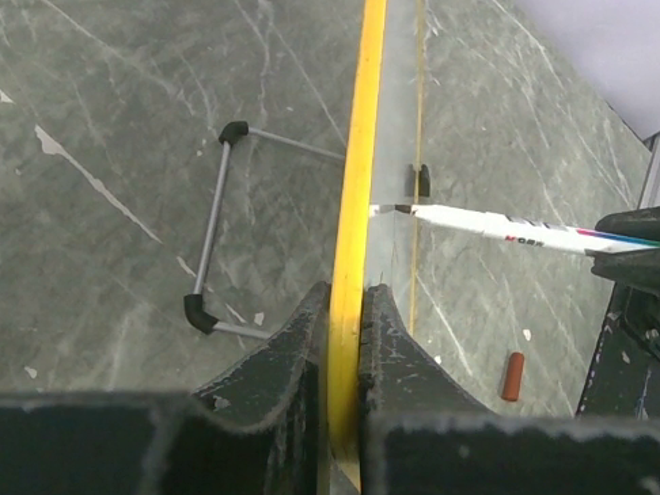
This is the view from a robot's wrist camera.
> need to line the fingers up with the marker, which way, left or right? Use a full sentence.
Relative to the end effector, the marker falls on the right.
> Checking: how far is the marker from my camera right now (millimeters)? No need to be exact. Use a full sentence.
The camera sees the marker at a depth of 225 millimeters.
